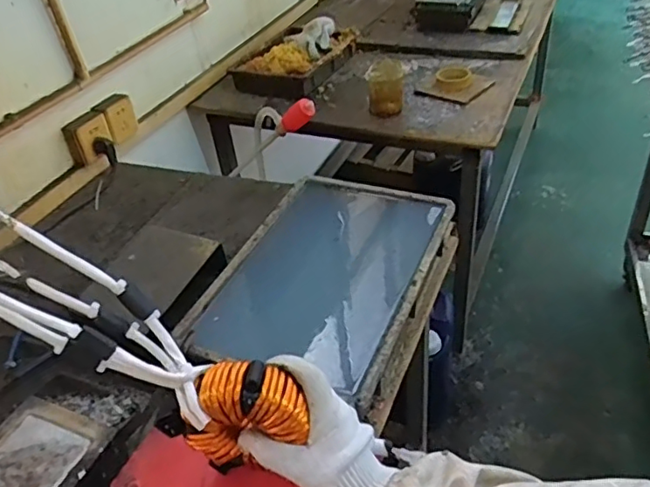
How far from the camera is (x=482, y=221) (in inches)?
79.10

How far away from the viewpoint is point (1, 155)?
1.093m

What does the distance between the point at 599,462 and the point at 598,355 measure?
272 millimetres

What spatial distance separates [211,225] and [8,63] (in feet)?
1.590

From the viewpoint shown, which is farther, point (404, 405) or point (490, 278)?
point (490, 278)

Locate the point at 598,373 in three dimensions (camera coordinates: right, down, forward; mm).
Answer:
(734, 349, 1540)

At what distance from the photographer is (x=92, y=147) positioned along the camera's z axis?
48.92 inches

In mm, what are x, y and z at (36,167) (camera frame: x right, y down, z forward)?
(-584, -155, 1159)

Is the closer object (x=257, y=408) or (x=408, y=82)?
(x=257, y=408)

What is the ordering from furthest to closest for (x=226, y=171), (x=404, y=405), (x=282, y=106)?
(x=226, y=171) > (x=282, y=106) > (x=404, y=405)

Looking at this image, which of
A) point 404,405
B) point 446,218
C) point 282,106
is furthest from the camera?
point 282,106

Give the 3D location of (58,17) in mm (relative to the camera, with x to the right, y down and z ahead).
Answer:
(-532, -452, 1146)

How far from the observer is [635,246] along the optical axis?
1.814 m

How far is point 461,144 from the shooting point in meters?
1.274

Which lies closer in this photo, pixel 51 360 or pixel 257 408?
pixel 257 408

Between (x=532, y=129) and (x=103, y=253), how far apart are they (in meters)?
2.122

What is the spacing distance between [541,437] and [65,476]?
1.229 meters

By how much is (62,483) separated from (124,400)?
0.373 feet

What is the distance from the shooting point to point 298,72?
1.506 m

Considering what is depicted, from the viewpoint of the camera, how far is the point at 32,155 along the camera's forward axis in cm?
115.1

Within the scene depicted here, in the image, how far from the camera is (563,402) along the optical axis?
5.356 ft

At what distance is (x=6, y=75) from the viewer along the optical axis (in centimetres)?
107.9

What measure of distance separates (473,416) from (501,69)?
37.84 inches
